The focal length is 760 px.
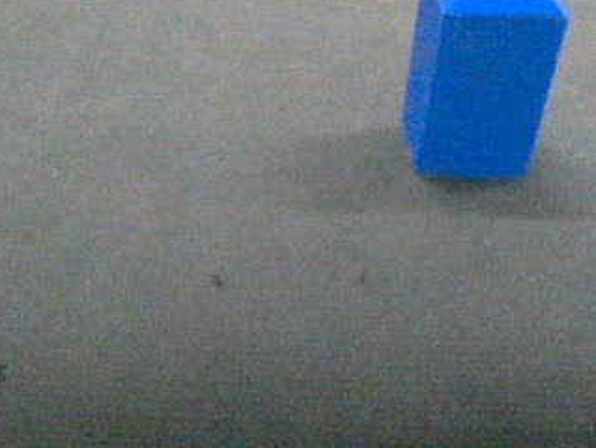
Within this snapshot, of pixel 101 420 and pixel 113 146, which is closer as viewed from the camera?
pixel 101 420

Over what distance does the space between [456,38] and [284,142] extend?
0.089 meters

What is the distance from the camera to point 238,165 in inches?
12.16

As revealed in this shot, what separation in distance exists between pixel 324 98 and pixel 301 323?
0.163 m

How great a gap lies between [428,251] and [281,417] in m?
0.085

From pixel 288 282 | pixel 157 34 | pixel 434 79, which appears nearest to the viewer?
pixel 288 282

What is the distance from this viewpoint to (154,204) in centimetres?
28.1

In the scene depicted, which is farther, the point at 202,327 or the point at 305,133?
the point at 305,133

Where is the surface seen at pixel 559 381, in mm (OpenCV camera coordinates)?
(77, 47, 227)

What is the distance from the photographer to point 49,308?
0.235 m

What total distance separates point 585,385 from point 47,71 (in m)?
0.293

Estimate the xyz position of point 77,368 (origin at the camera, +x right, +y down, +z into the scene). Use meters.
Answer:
(-0.065, 0.043, 0.221)

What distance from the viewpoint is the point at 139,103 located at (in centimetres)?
35.4

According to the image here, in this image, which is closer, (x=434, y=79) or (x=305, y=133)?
(x=434, y=79)

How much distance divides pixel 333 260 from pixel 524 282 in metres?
0.064

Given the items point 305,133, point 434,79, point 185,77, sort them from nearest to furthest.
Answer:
point 434,79 → point 305,133 → point 185,77

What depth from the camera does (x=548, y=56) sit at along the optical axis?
0.920 feet

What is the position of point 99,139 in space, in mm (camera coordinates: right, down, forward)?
(-86, -37, 322)

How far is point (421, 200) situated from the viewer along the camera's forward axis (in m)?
0.293

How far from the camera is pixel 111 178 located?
29.5 centimetres

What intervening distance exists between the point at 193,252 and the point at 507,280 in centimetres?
10.7

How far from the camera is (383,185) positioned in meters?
0.301

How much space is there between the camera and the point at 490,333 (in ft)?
0.784
